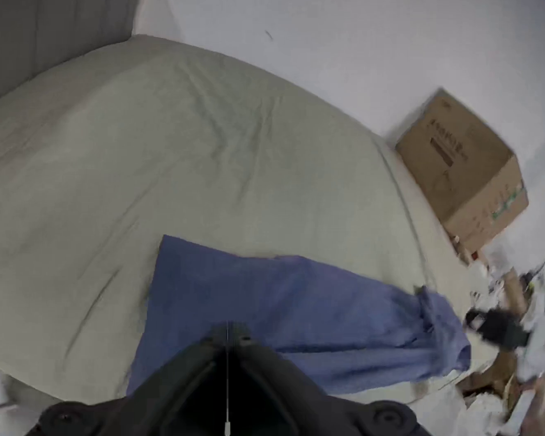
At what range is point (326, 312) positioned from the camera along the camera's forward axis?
0.880 ft

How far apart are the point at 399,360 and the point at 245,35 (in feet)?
3.850

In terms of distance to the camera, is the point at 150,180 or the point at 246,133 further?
the point at 246,133

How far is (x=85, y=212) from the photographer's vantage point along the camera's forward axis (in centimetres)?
18.6

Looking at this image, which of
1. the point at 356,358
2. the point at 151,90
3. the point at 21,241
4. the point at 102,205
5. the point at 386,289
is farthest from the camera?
the point at 151,90

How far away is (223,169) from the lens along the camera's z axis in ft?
1.107

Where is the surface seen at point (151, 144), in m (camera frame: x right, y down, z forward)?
(-0.170, -0.109, 0.296)

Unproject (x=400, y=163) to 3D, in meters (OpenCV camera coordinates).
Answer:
(0.662, -0.279, 1.085)

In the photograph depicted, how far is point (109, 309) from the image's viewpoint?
0.491 feet

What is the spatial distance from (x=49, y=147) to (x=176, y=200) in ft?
0.659

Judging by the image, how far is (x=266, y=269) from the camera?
10.16 inches

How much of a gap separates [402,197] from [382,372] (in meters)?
0.622

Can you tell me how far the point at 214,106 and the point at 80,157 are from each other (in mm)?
314

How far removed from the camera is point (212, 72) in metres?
0.618

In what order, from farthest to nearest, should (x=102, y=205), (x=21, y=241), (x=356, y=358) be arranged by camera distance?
(x=356, y=358)
(x=102, y=205)
(x=21, y=241)

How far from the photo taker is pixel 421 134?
112.6 centimetres

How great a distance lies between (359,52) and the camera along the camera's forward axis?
90.2 centimetres

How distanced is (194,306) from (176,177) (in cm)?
16.9

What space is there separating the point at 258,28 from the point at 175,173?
93.3 cm

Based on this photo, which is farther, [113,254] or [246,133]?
[246,133]

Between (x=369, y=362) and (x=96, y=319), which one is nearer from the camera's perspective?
(x=96, y=319)

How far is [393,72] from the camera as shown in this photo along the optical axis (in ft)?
3.168

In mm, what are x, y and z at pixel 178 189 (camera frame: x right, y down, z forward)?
(-115, -37, 270)
